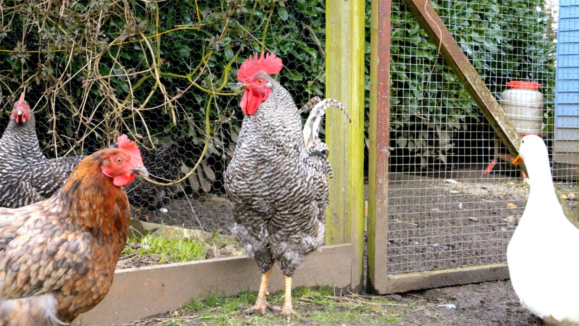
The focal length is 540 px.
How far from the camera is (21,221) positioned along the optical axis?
2.50m

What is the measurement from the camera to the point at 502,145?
21.6 feet

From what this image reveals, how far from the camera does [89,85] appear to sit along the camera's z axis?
448 centimetres

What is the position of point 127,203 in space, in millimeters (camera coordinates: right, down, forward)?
(-808, 203, 2695)

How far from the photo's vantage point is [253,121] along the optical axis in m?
3.24

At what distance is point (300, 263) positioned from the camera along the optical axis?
343 centimetres

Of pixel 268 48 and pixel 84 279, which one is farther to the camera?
pixel 268 48

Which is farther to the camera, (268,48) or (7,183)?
(268,48)

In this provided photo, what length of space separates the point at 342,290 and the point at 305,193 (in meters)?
1.06

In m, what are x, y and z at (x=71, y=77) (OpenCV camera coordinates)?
(-1.78, -0.70, 4.42)

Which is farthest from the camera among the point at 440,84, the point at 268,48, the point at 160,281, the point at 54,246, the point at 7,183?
the point at 440,84

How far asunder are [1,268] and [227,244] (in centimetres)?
209

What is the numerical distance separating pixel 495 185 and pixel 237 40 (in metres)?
3.20

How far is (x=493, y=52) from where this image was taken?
5207 millimetres

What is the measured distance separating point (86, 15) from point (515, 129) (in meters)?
3.30

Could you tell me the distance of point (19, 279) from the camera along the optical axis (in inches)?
92.4

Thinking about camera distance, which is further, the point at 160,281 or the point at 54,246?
the point at 160,281

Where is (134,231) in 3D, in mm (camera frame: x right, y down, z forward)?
(-1245, 552, 4320)

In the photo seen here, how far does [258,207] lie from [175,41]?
7.85ft

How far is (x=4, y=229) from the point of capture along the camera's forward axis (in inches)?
96.4

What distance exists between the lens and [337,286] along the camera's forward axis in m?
3.91

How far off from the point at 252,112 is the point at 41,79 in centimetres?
262

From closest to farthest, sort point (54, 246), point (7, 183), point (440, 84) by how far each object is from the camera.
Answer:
point (54, 246)
point (7, 183)
point (440, 84)
